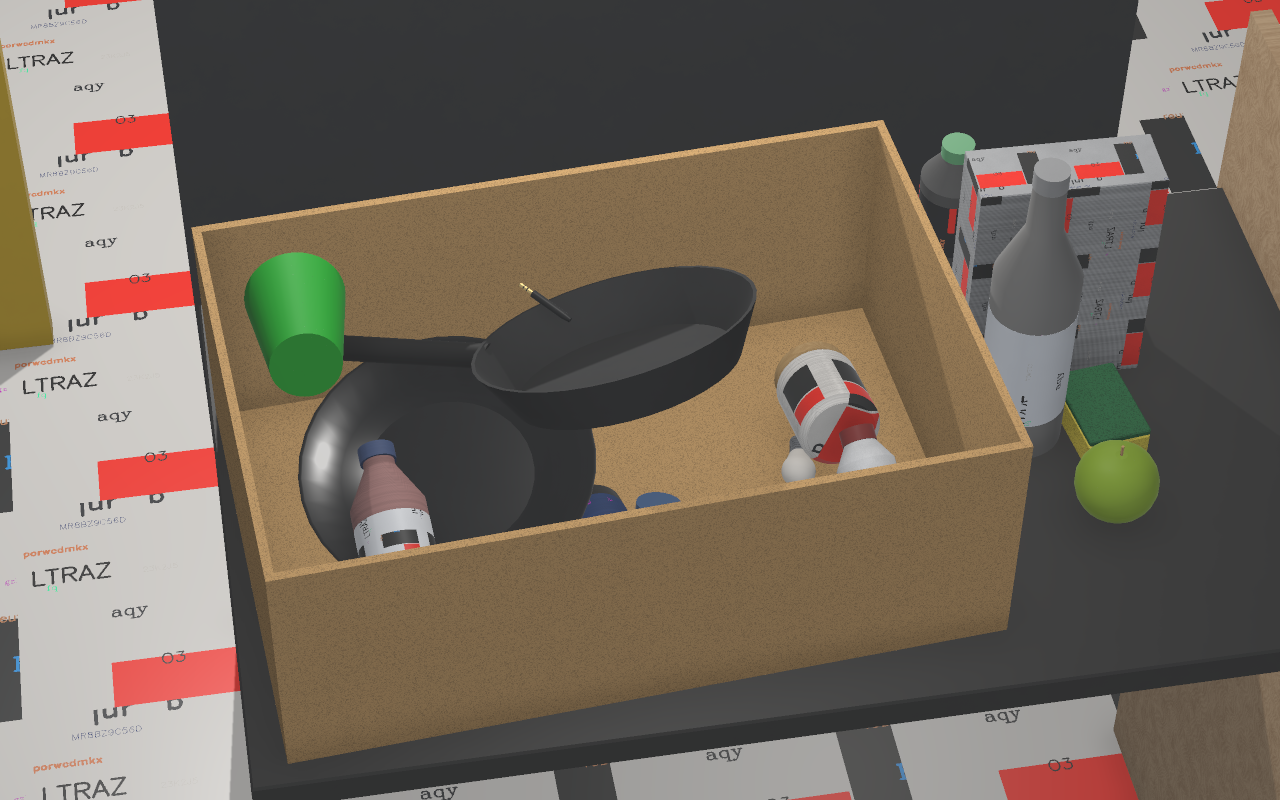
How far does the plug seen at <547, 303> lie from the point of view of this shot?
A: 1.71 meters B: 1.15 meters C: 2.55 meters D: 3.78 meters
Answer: C: 2.55 meters
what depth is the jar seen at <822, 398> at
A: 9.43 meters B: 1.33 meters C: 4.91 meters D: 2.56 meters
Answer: D: 2.56 meters
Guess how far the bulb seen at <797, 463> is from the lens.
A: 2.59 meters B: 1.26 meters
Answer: A: 2.59 meters
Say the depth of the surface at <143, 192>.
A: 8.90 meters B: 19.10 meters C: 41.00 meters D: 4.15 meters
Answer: D: 4.15 meters
